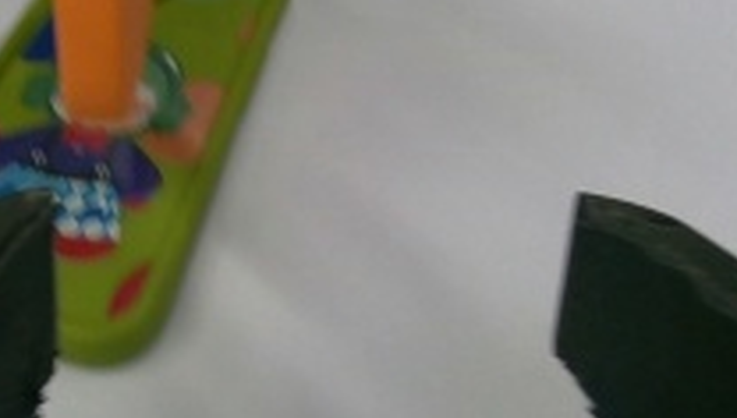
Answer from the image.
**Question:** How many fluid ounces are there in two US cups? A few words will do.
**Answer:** 16 fluid ounces

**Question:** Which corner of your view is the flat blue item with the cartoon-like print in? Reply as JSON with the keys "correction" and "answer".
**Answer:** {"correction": "The flat item with the cartoon-like print is green, not blue.", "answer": "upper left"}

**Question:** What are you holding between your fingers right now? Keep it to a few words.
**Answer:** Nothing, they're open and empty

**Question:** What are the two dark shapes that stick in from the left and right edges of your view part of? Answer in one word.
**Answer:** Gripper

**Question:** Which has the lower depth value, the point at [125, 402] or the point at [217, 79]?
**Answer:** point at [125, 402]

